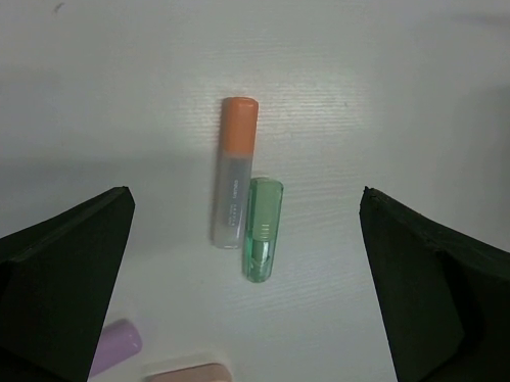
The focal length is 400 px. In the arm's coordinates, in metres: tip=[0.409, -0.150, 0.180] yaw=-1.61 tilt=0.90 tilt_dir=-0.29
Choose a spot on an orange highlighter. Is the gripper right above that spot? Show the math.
Orange highlighter: pixel (239, 109)
Where the gripper would land: (185, 169)
Gap right in the picture ≈ 0.038 m
Gap up in the picture ≈ 0.045 m
Picture right, in the arm's axes = (cos(yaw), sin(yaw)) = (cos(-1.61), sin(-1.61)) = (-0.039, -0.999)
Picture up, in the arm's axes = (-sin(yaw), cos(yaw)) = (0.999, -0.039)
Move = gap right · picture right + gap up · picture up = 0.038 · (-0.039, -0.999) + 0.045 · (0.999, -0.039) = (0.043, -0.040) m
Goal = tip + move = (0.409, -0.150) + (0.043, -0.040) = (0.452, -0.190) m
Length of the move = √(0.043² + (-0.040)²) = 0.059 m
Lined up (within 0.02 m)? 0.059 ≥ 0.02, so no
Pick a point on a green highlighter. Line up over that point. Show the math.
Green highlighter: pixel (267, 191)
Where the gripper would land: (185, 169)
Gap right in the picture ≈ 0.063 m
Gap up in the picture ≈ -0.019 m
Picture right, in the arm's axes = (cos(yaw), sin(yaw)) = (cos(-1.61), sin(-1.61)) = (-0.039, -0.999)
Picture up, in the arm's axes = (-sin(yaw), cos(yaw)) = (0.999, -0.039)
Move = gap right · picture right + gap up · picture up = 0.063 · (-0.039, -0.999) + (-0.019) · (0.999, -0.039) = (-0.021, -0.062) m
Goal = tip + move = (0.409, -0.150) + (-0.021, -0.062) = (0.388, -0.212) m
Length of the move = √((-0.021)² + (-0.062)²) = 0.065 m
Lined up to begin with (within 0.02 m)? 0.065 ≥ 0.02, so no
